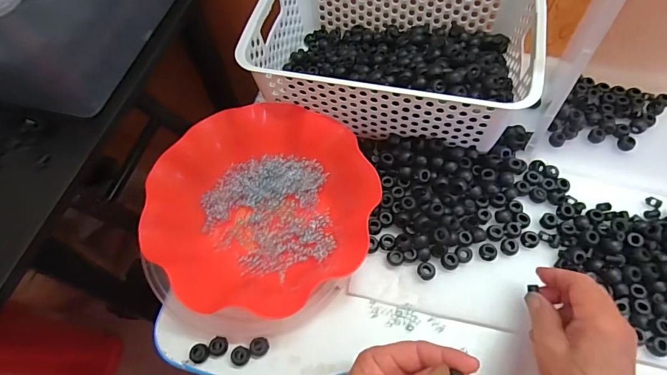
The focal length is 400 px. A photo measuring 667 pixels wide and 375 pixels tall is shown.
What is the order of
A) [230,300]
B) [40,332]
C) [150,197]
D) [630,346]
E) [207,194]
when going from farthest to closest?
1. [40,332]
2. [207,194]
3. [150,197]
4. [230,300]
5. [630,346]

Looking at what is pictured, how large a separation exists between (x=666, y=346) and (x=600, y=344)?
5.44 inches

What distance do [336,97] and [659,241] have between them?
1.153 feet

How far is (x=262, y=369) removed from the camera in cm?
37.9

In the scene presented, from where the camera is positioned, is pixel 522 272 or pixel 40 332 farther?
pixel 40 332

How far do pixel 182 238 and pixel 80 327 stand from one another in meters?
0.72

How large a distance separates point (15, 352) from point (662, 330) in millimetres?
1042

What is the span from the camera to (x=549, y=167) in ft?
1.50

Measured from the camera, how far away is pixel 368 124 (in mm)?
465

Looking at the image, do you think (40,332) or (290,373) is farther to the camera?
(40,332)

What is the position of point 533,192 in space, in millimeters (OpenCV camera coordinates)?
(222, 6, 444)

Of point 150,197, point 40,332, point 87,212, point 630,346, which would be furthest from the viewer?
point 40,332

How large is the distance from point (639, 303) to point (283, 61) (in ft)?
1.57

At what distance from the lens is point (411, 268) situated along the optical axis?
418 mm

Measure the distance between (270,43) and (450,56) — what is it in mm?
214

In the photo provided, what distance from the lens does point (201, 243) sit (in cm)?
42.5

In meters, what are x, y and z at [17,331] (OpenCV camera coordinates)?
(-0.621, 0.284, 0.790)

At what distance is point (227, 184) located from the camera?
0.46 meters

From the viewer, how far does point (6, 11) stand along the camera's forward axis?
275 millimetres

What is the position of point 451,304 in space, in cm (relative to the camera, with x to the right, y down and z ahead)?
(11.6, 11.5, 39.6)

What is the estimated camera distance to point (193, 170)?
0.44 meters

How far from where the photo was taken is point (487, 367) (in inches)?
14.83

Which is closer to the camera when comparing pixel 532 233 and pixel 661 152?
pixel 532 233
